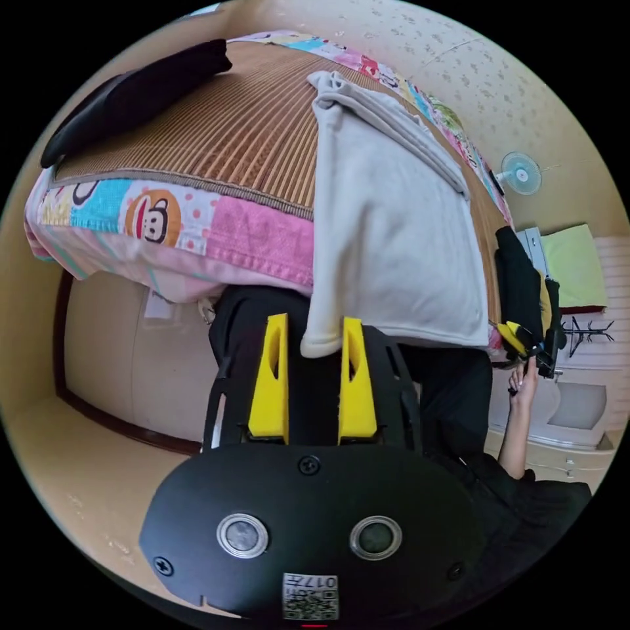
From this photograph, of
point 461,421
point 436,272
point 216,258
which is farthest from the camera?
point 461,421

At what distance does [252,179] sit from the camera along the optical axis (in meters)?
0.164

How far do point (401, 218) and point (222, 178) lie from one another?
240 mm

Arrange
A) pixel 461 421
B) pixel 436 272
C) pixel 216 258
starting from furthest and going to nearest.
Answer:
pixel 461 421 > pixel 436 272 > pixel 216 258

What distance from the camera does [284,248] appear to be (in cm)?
18.6

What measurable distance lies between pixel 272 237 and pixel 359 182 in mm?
137

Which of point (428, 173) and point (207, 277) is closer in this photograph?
point (207, 277)

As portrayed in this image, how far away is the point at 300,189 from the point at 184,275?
0.178 meters

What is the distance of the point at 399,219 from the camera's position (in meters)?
0.227

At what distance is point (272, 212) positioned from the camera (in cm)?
17.4

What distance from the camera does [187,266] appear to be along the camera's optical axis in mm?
176

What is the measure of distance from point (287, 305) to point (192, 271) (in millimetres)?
122

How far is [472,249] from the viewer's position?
0.346 metres

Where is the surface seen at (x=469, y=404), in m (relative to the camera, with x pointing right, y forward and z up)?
(0.470, 0.420, -0.255)

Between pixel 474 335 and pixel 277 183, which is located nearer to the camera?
pixel 277 183

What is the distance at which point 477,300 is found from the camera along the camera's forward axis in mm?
337

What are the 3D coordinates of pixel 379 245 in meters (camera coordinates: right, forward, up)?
(0.077, 0.209, 0.093)

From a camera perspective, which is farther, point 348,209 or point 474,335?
point 474,335

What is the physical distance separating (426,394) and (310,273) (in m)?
0.579

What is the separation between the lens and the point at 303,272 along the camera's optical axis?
199 millimetres

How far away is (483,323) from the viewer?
1.158 ft

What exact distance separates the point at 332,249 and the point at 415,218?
0.600 ft

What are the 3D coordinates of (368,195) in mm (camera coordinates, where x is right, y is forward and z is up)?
(65, 198, 159)
